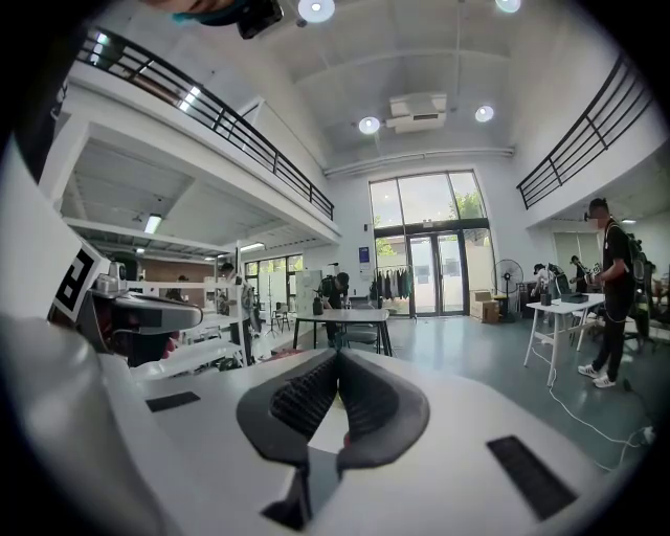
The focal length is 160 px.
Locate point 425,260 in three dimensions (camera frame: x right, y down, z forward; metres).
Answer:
(2.453, -0.284, 4.212)

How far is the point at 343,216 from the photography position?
4.889 meters

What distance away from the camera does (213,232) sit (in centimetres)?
341.5

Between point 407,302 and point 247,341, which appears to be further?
point 407,302

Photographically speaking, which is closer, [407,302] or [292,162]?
[292,162]

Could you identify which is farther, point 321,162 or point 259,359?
point 321,162

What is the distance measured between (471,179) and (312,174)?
4.866 metres

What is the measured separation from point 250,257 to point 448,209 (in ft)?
22.894

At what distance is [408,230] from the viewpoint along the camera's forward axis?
437.7cm

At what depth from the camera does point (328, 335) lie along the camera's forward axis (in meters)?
2.821

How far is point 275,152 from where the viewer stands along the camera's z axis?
254.5 cm

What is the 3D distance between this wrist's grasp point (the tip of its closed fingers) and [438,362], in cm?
249.6

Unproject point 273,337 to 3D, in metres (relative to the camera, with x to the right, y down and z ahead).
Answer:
(-1.731, 1.778, 3.816)

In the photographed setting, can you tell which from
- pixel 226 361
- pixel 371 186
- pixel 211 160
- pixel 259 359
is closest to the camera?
pixel 211 160

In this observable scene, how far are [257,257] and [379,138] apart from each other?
5899 mm

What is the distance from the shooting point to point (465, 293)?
144.59 inches

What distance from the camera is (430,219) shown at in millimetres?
4147

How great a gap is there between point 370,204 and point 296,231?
92.89 inches

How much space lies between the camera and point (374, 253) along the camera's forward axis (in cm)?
446.4

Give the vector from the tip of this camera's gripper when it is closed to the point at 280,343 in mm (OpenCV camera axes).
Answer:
(-1387, 1676, 3286)

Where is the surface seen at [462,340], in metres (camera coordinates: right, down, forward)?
(2.190, 1.265, 2.285)

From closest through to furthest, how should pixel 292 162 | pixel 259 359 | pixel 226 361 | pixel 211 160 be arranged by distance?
pixel 211 160 < pixel 226 361 < pixel 259 359 < pixel 292 162

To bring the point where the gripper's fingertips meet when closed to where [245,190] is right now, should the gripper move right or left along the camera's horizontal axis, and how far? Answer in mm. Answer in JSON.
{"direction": "left", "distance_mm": 1252}

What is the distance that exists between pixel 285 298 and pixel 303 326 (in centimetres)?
115.6

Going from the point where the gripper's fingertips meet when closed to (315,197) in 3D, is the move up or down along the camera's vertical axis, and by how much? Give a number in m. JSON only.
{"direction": "up", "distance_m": 2.039}

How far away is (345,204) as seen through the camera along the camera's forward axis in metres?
4.899

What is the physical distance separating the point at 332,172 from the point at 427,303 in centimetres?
500.4
